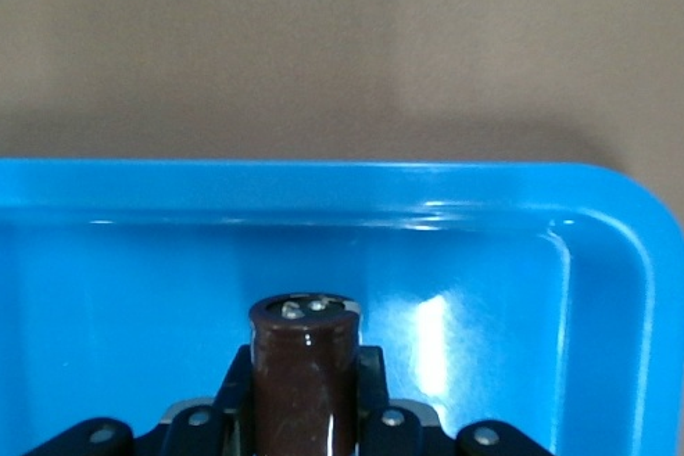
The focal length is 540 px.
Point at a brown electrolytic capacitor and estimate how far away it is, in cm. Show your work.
Position in the image: (303, 388)
Edge pixels: (254, 406), (355, 406)
Apparent size = 355 − 254 = 101 px
Physical size ≈ 2.5 cm
Depth = focal length × physical size / apparent size = 540 × 2.5 / 101 = 13.4 cm
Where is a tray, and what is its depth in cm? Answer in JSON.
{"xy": [616, 272], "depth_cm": 15.9}
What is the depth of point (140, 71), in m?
0.178
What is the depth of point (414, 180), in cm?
14.6
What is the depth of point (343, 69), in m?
0.175
